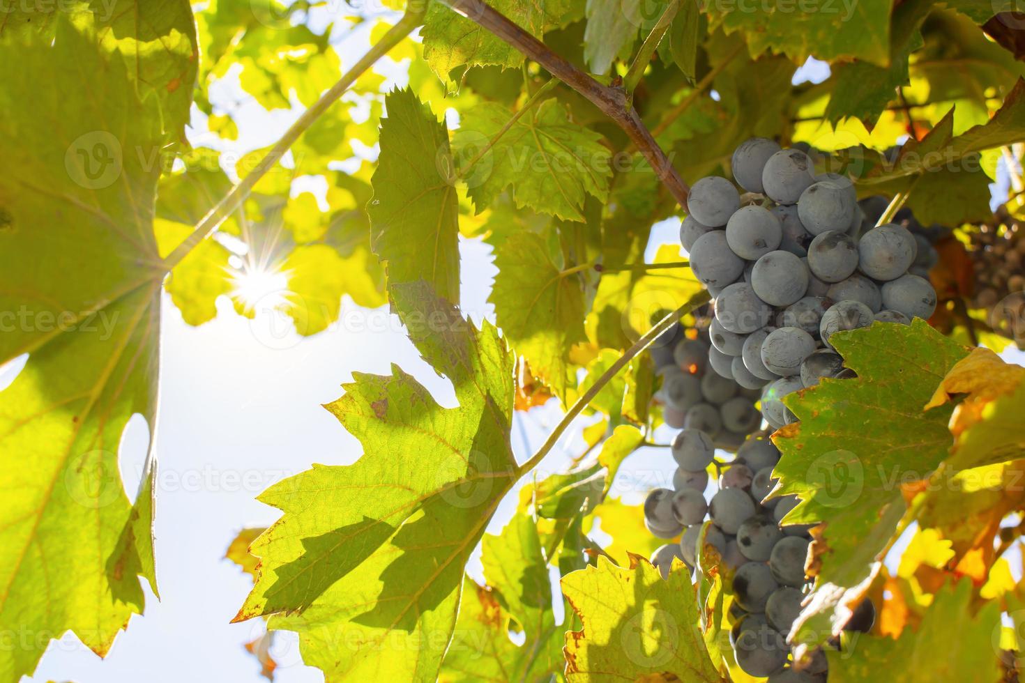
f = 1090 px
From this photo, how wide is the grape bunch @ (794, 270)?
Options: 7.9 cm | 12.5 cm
7.9 cm
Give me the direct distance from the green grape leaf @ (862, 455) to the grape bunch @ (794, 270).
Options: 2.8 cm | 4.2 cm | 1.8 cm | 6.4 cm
6.4 cm
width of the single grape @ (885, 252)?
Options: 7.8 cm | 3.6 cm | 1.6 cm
1.6 cm
